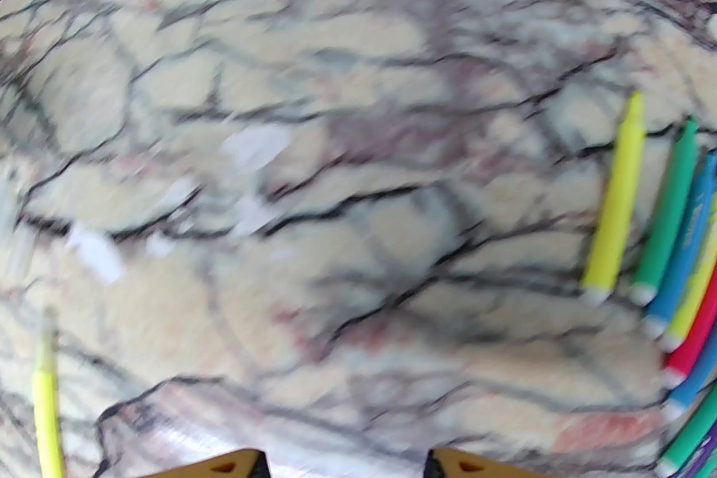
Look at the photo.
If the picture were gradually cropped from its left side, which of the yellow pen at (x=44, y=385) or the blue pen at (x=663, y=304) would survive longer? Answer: The blue pen.
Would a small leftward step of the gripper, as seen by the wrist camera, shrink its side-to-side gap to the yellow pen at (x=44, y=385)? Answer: Yes.
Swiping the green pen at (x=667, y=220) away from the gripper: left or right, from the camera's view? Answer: Right.
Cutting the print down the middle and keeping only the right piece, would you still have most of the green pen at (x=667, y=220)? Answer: Yes.
